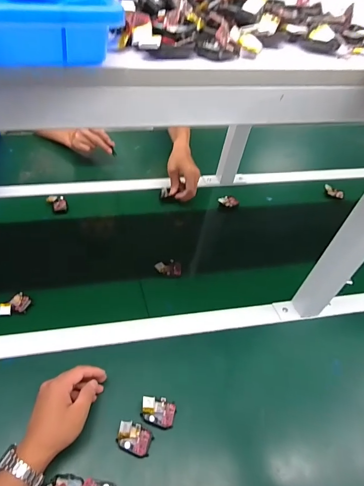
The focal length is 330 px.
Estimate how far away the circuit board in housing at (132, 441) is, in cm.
47.1
